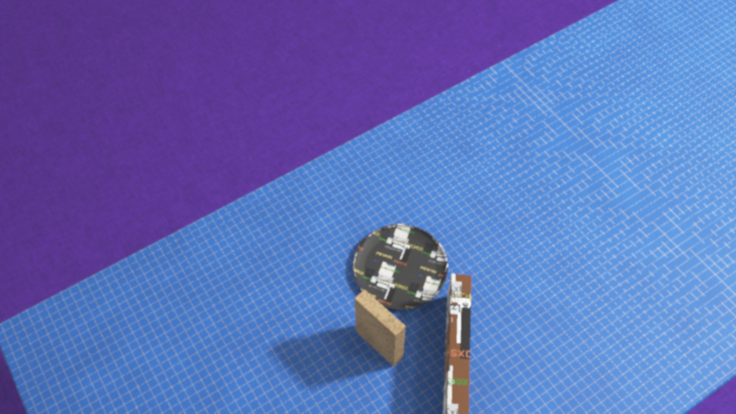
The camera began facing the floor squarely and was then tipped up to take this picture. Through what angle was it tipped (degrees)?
32

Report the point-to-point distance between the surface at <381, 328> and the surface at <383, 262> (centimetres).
16.1

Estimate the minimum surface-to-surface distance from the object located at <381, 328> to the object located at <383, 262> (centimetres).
2.9

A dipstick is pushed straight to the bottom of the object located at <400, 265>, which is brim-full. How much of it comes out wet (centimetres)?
0.8

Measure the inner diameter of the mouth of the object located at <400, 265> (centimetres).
12.9

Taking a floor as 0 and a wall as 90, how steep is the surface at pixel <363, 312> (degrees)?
89

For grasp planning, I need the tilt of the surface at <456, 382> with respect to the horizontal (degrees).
0

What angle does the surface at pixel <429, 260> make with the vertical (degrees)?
89

